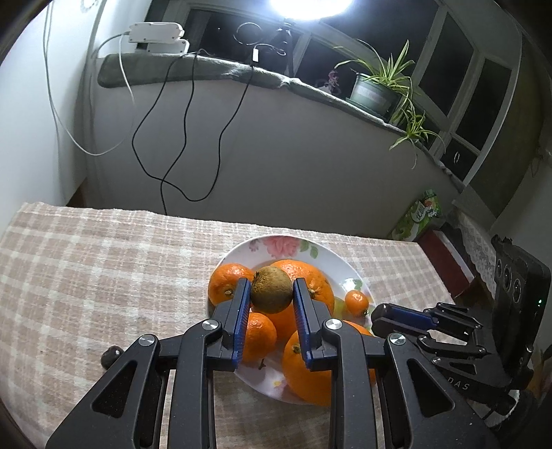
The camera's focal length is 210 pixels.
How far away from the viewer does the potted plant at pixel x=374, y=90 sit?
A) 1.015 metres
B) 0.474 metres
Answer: B) 0.474 metres
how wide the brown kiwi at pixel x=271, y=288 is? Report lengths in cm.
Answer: 2.3 centimetres
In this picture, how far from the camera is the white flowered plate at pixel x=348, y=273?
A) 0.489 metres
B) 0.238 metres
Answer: B) 0.238 metres
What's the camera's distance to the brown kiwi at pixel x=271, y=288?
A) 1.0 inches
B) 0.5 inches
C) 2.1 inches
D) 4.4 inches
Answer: D) 4.4 inches
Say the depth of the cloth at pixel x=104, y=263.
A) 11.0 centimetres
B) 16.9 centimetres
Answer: B) 16.9 centimetres
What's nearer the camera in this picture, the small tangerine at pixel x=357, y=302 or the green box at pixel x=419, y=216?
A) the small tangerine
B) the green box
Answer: A) the small tangerine
